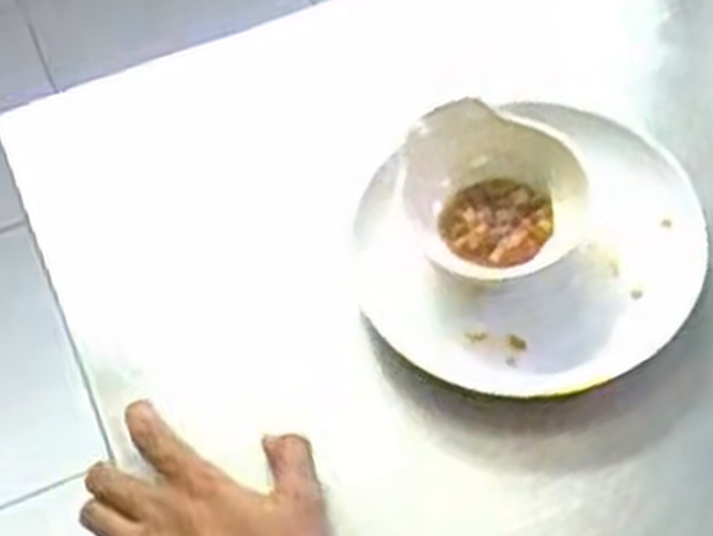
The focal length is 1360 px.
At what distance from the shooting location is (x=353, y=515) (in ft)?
2.372

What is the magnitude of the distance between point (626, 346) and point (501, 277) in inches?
3.28

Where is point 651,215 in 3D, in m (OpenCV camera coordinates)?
(0.169, -0.030, 0.773)

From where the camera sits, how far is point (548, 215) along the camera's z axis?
30.70 inches

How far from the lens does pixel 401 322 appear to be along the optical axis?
2.546 ft

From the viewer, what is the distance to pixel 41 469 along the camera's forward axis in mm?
1772

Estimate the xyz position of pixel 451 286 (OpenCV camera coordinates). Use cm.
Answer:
(5.4, 1.1, 77.5)

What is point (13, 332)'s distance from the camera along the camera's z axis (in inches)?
71.62

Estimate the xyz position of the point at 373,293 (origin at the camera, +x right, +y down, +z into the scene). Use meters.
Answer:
(0.010, 0.015, 0.785)

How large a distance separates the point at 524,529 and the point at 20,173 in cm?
42.2

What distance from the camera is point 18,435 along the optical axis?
179.3cm

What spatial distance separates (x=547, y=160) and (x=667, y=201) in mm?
73

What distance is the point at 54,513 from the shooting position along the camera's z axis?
176.2 centimetres

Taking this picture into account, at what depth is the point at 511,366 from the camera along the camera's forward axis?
749 millimetres

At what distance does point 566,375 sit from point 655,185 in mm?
128

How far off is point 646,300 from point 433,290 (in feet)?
0.396

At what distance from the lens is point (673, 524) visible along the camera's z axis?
0.688 m

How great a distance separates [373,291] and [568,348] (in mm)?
119
